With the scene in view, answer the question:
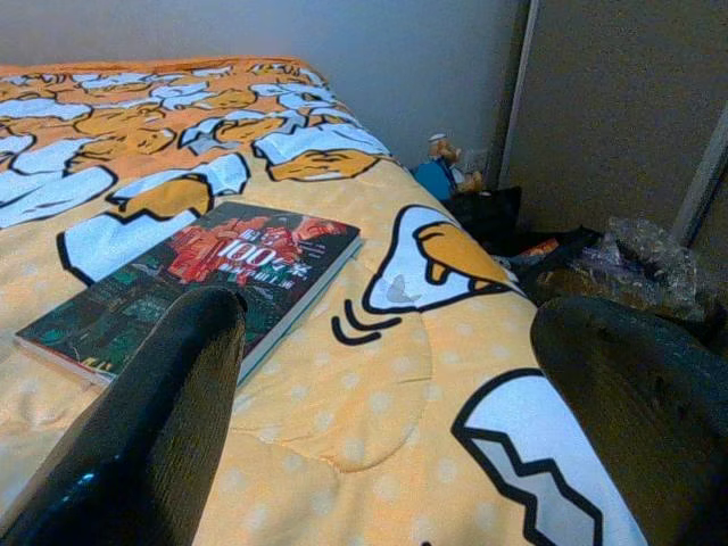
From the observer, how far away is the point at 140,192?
45.4 centimetres

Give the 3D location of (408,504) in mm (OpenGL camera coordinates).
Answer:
(22, -107, -209)

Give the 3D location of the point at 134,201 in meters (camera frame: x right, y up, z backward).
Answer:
(-0.212, 0.064, -0.430)

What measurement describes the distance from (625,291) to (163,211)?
80.3 cm

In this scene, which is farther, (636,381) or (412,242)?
(412,242)

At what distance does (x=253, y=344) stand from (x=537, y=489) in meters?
0.169

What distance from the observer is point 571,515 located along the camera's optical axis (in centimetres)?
21.2

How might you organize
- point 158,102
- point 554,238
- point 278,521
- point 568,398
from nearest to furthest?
point 568,398, point 278,521, point 158,102, point 554,238

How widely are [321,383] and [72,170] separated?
0.449 m

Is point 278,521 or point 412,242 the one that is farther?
point 412,242

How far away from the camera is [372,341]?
286 millimetres

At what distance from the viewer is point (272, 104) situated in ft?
2.583

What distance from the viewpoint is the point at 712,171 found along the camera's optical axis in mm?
842

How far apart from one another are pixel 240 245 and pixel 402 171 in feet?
0.896

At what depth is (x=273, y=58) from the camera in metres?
1.176

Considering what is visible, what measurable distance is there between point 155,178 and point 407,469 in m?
0.415

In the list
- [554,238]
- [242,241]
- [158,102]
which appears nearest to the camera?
[242,241]

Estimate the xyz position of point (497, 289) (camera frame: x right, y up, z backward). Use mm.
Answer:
(101, -14, -336)

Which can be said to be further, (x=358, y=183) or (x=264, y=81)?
(x=264, y=81)

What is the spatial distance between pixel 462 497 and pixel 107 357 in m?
0.206

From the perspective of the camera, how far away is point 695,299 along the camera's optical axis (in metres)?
0.811

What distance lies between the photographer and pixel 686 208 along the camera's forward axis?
900mm

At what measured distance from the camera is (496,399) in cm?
24.8
